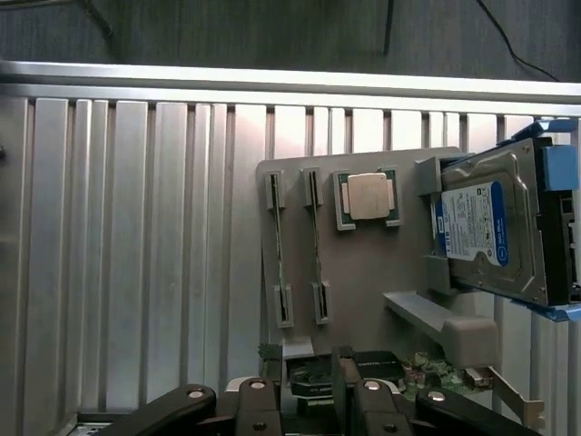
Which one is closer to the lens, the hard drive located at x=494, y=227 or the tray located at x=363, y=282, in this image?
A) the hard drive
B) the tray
A) the hard drive
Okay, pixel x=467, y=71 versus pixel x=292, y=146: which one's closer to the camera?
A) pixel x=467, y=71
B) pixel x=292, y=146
B) pixel x=292, y=146
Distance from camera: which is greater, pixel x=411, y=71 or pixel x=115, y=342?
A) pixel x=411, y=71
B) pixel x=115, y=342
A) pixel x=411, y=71
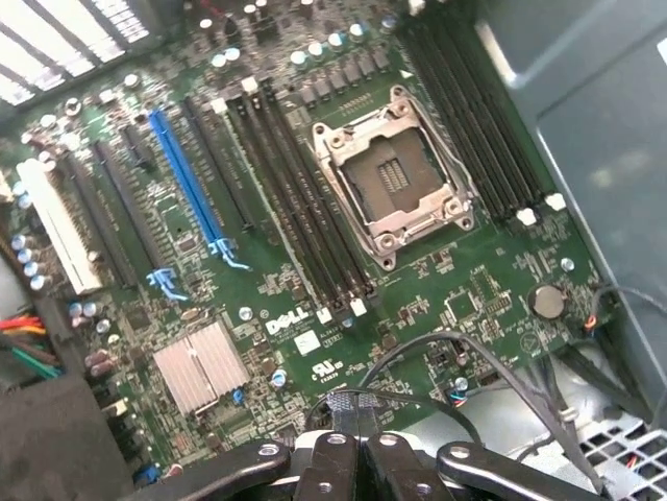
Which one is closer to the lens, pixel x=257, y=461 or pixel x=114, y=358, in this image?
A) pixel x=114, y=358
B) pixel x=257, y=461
B) pixel x=257, y=461
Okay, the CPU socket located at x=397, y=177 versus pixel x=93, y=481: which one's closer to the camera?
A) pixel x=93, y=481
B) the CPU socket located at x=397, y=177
A) pixel x=93, y=481
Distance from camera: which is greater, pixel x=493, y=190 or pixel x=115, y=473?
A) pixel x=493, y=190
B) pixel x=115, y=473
A) pixel x=493, y=190
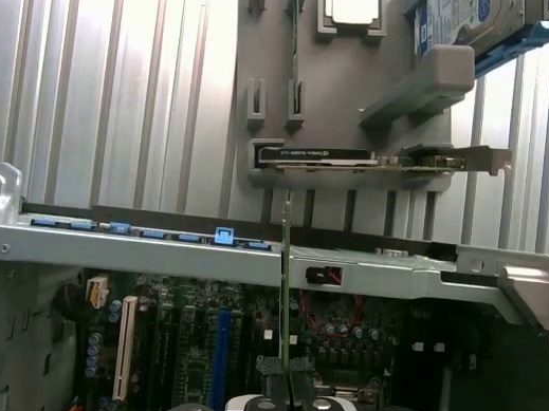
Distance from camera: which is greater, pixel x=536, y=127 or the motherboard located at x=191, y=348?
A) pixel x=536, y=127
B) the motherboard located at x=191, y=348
A) pixel x=536, y=127
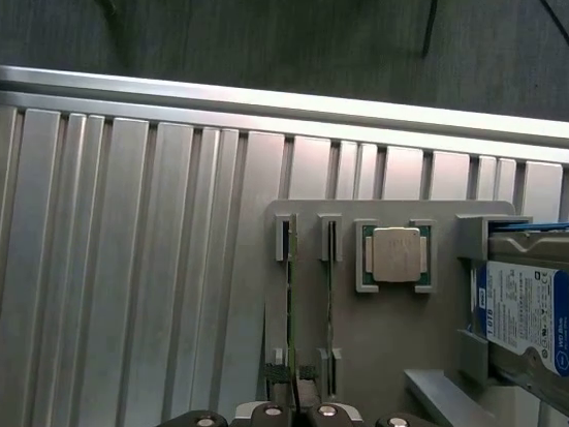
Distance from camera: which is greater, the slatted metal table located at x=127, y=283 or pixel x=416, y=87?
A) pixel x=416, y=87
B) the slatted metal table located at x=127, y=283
A) pixel x=416, y=87
